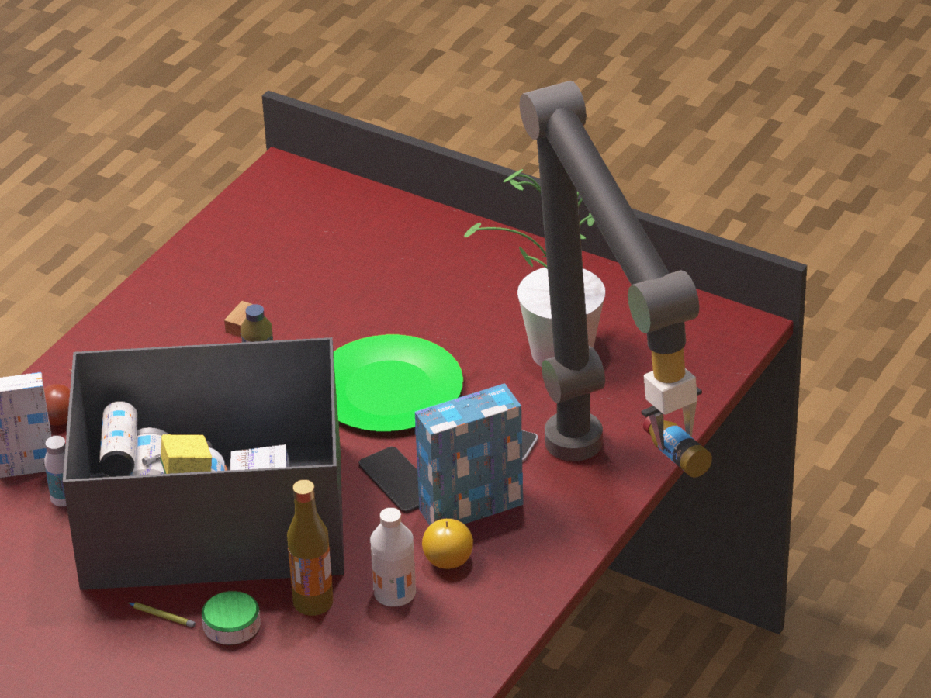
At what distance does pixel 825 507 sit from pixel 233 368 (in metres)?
1.51

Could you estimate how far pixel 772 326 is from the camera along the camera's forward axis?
4.68 m

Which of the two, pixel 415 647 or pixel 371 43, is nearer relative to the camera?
pixel 415 647

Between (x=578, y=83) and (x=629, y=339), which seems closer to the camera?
(x=629, y=339)

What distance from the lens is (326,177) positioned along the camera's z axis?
16.539ft

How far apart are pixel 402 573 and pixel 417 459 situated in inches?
8.25

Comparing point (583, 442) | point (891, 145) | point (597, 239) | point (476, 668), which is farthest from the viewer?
point (891, 145)

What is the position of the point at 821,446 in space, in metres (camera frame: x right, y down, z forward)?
(0.706, 0.193, 5.550)

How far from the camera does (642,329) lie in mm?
3911

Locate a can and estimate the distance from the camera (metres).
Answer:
(119, 440), 4.276 metres

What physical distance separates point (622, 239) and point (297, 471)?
0.60 m

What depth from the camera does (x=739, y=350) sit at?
4.63 meters

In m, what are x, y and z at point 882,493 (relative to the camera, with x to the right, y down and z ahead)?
(0.809, 0.281, 5.438)

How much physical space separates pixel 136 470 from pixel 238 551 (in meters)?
0.22

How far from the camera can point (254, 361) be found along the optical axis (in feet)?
14.29

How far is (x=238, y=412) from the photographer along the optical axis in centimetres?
441.8

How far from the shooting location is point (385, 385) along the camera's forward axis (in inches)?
180.32

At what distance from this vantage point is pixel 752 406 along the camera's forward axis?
15.919 feet
